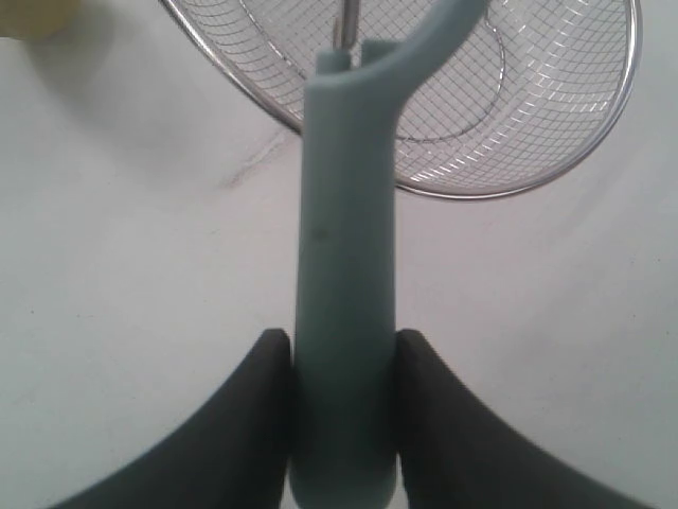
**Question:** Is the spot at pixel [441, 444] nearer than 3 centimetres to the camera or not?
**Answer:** No.

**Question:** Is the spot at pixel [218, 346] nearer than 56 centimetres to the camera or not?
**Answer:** Yes.

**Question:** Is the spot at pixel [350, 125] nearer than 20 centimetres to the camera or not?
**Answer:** Yes.

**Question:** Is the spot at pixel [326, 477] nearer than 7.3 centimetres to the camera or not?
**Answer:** No.

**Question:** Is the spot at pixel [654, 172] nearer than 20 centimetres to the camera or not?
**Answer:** No.

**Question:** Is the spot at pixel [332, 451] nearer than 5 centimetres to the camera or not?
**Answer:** No.

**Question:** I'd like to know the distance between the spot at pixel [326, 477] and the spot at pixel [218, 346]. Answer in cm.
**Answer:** ~19.7 centimetres.

